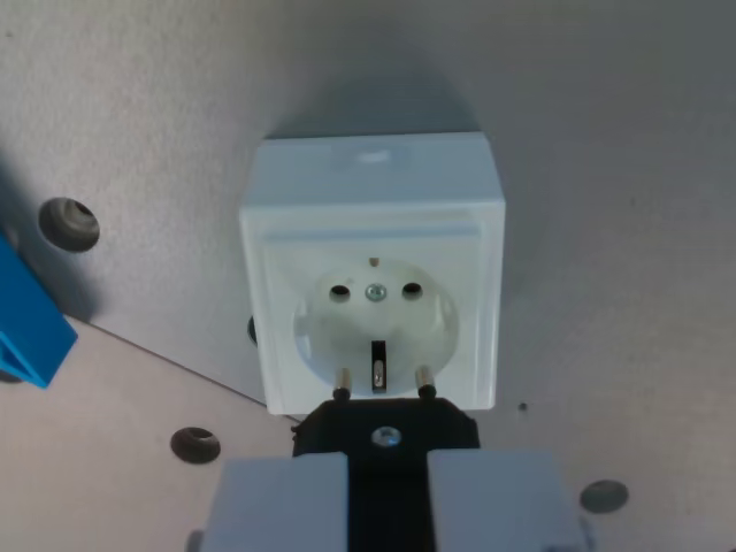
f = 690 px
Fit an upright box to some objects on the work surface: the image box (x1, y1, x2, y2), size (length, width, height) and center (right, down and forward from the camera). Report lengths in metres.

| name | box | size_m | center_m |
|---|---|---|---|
| white power socket | [240, 132, 505, 414] | [0.059, 0.058, 0.052] | [0.002, -0.003, 0.188] |

